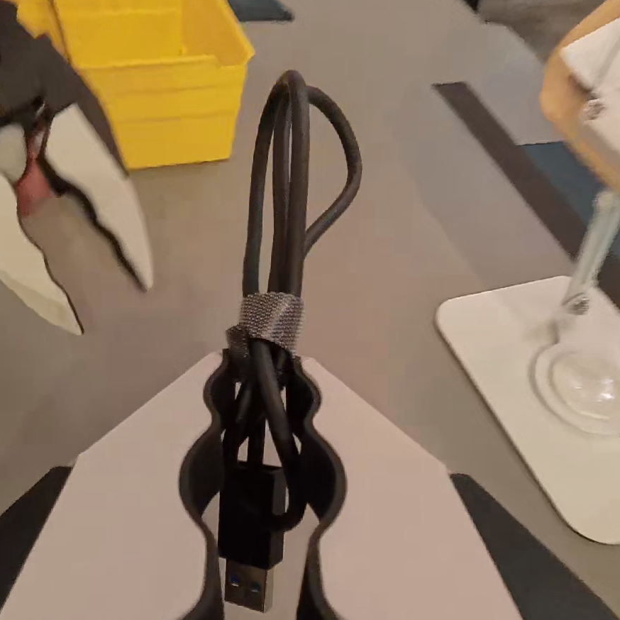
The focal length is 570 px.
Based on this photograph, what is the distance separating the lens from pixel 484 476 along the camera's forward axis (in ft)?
1.310

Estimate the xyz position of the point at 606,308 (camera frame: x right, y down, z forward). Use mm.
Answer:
(257, 7, 536)

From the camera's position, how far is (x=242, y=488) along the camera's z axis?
126mm

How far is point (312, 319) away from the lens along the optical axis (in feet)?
1.551

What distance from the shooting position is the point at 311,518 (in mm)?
352

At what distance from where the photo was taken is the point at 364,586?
0.070 meters

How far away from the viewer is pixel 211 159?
586 millimetres

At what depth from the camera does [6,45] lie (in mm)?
275

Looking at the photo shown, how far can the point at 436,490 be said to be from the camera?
0.089 m

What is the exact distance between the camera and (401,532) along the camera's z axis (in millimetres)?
80

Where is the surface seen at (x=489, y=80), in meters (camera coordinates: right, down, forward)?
(0.216, -0.268, 0.798)
